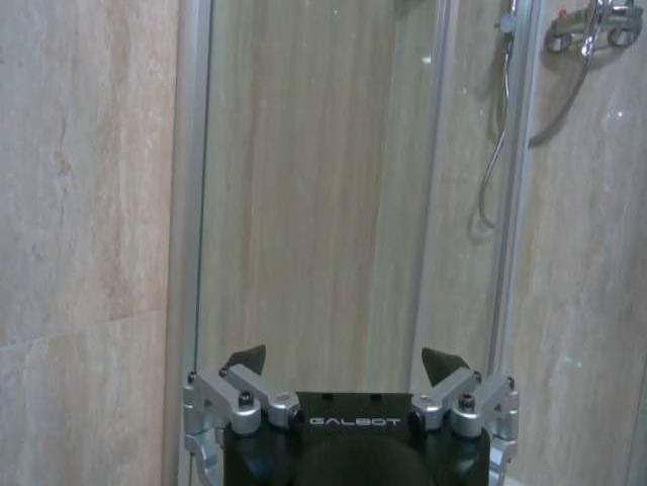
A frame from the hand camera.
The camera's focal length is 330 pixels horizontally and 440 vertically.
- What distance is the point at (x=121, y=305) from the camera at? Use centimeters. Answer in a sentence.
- The range from the camera to the point at (x=121, y=305) is 51.7 cm.
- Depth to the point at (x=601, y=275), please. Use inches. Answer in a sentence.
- From the viewpoint of this photo, the point at (x=601, y=275) is 37.1 in away.
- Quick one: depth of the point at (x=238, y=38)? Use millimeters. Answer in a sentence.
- In camera coordinates, the point at (x=238, y=38) has a depth of 615 mm.
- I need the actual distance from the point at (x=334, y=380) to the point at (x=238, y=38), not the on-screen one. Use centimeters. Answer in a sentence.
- Taking depth into account, the point at (x=334, y=380) and the point at (x=238, y=38) are 75.5 cm apart.
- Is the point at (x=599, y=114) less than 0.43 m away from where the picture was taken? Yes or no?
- no
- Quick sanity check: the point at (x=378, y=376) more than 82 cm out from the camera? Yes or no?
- yes
